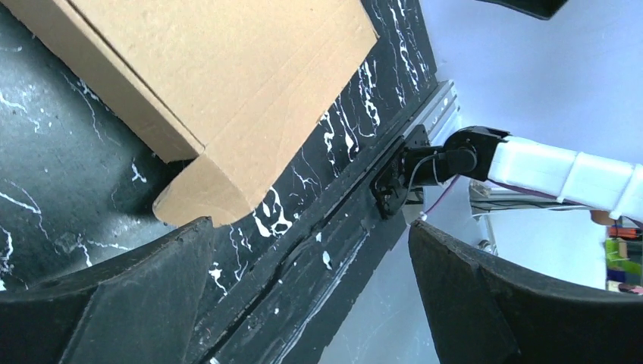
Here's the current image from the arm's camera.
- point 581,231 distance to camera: 263.5 cm
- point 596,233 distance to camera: 272.3 cm
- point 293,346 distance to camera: 35.6 cm
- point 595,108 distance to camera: 59.6 cm
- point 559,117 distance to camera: 63.6 cm
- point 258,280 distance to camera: 33.0 cm
